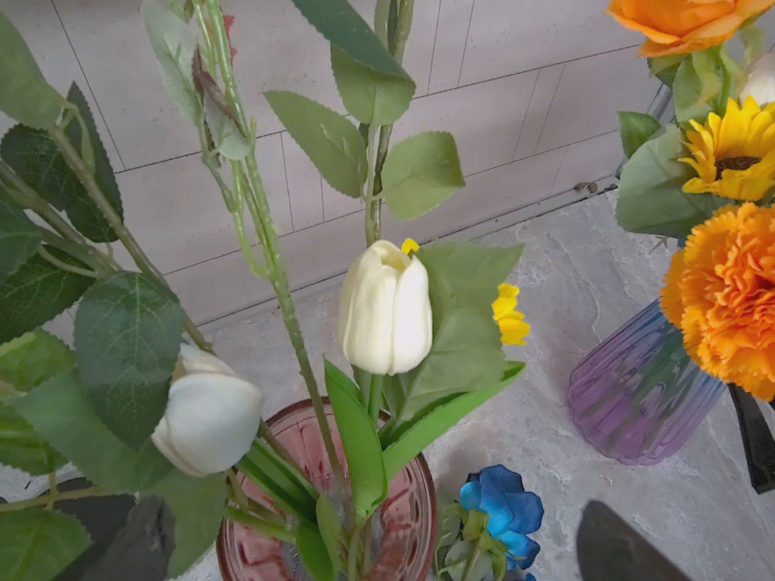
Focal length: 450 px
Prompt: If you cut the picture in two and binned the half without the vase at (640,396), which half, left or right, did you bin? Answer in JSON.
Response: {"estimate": "left"}

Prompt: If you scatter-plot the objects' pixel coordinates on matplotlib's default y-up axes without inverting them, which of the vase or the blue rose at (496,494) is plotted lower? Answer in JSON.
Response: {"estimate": "the vase"}

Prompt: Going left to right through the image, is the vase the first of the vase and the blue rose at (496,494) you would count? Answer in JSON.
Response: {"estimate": "no"}

